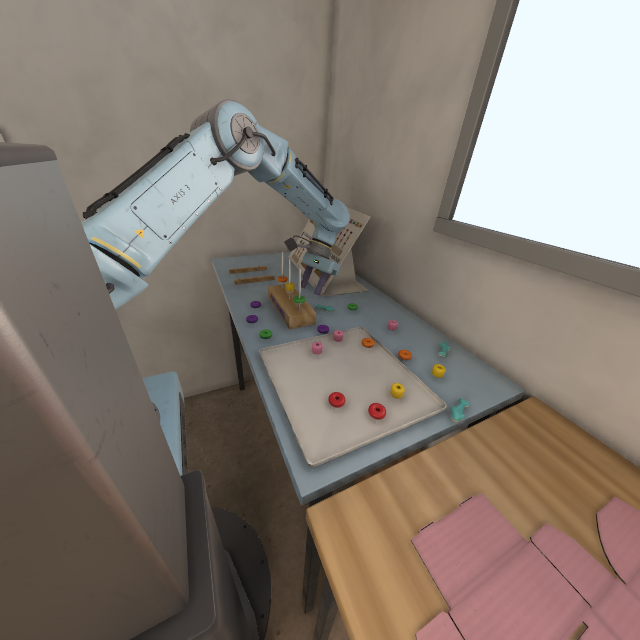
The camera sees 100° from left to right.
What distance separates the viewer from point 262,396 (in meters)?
0.54

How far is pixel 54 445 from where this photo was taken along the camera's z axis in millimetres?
88

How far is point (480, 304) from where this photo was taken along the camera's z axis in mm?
658

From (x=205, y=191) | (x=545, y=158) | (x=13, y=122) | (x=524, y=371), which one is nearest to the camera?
(x=205, y=191)

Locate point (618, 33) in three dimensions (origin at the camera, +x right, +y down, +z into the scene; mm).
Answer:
(430, -413, 383)

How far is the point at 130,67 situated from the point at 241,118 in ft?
2.50

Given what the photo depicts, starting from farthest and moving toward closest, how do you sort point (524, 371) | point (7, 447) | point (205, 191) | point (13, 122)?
point (13, 122) → point (524, 371) → point (205, 191) → point (7, 447)

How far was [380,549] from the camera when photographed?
1.093 feet

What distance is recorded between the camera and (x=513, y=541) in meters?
0.35

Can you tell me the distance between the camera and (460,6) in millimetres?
578

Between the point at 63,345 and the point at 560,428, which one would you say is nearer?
the point at 63,345

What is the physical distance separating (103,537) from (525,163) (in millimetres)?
746

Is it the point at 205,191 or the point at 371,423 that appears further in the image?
the point at 371,423

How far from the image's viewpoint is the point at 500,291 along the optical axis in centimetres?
60.9

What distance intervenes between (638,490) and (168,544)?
2.151 feet

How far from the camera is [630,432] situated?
1.493 ft

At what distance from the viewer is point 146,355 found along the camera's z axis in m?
1.30

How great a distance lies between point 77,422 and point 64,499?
0.03 meters

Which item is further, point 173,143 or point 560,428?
point 560,428

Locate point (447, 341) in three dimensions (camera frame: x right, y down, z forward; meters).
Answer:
(0.354, 0.060, 0.737)

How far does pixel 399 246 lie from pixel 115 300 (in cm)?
78.1

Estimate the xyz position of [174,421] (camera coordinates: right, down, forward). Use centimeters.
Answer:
(-23.5, 16.4, 43.0)

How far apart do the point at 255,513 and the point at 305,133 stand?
156.1 centimetres
